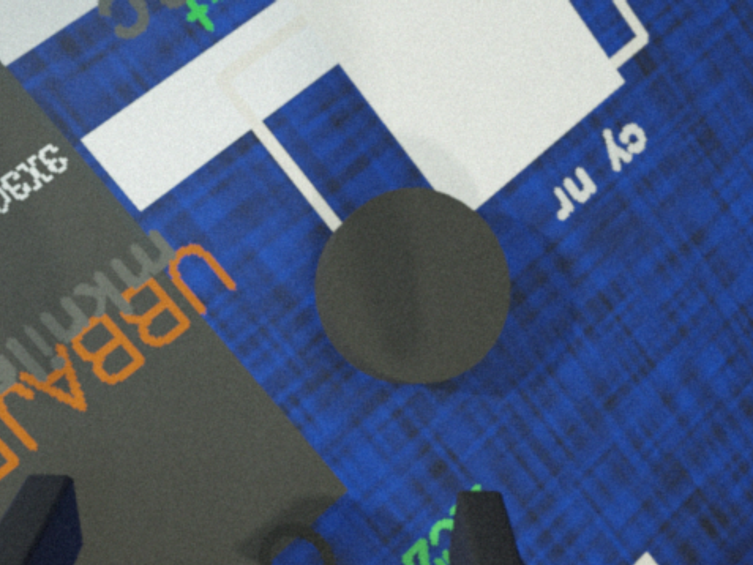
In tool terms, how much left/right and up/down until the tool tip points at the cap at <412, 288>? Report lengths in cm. Roughly 3.0 cm right and 2.5 cm up.
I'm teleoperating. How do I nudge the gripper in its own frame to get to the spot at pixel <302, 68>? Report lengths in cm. That's 0.5 cm right, 6.8 cm up and 8.2 cm forward.
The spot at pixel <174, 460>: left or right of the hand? My answer: left.
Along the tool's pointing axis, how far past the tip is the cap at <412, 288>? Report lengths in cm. The cap at <412, 288> is 5.1 cm ahead.
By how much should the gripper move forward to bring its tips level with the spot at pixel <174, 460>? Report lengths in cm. About 2.8 cm along the axis.
